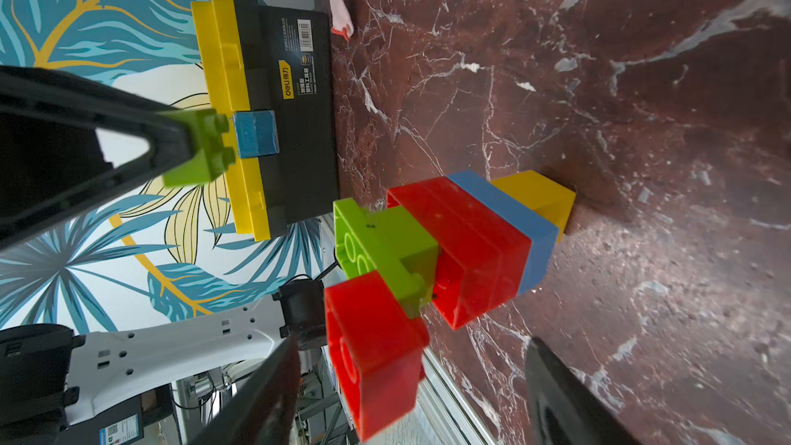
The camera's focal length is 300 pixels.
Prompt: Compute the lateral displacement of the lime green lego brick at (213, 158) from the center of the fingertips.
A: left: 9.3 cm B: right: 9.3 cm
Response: A: left: 9.3 cm

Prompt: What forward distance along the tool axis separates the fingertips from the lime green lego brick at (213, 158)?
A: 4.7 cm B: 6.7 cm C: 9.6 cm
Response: B: 6.7 cm

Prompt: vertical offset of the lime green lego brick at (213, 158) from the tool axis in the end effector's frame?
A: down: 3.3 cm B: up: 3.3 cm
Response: B: up: 3.3 cm

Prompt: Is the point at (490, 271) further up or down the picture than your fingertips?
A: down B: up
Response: B: up

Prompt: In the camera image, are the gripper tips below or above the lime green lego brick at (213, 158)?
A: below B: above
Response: A: below

